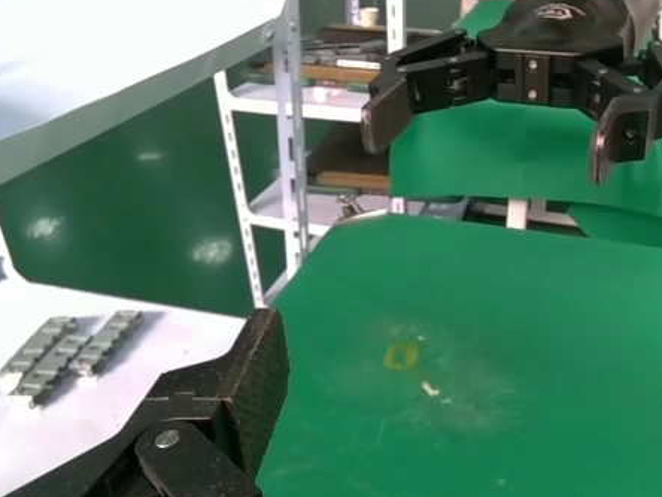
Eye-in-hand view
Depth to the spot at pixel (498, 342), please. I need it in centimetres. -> about 64.9cm
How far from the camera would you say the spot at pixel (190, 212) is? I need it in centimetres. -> about 281.1cm
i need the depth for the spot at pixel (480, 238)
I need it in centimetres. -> about 83.8cm
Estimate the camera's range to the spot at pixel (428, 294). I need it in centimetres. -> about 72.9cm
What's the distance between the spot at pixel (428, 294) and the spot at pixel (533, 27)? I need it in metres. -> about 0.439m
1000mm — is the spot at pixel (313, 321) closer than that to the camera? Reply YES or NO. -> YES
